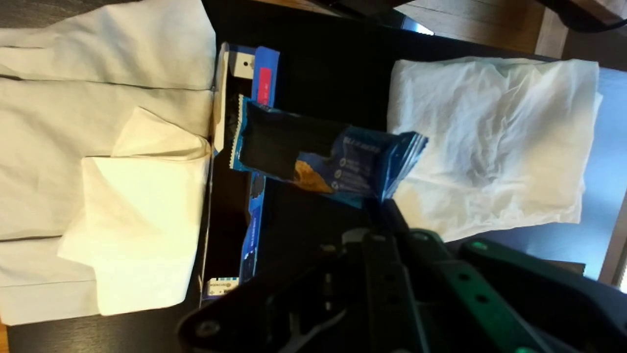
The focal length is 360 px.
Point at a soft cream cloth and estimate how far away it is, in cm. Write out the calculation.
Pixel: (501, 111)
Edges: (493, 58), (493, 229)
Span in the image = 229 - 58 = 171 px
Actual span ≈ 24.5 cm
Distance from the camera = focal length · actual span / span in the image = 360 · 24.5 / 171 = 51.6 cm
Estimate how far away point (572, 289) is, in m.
0.099
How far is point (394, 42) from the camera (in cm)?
44.1
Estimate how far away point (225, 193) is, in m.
0.256
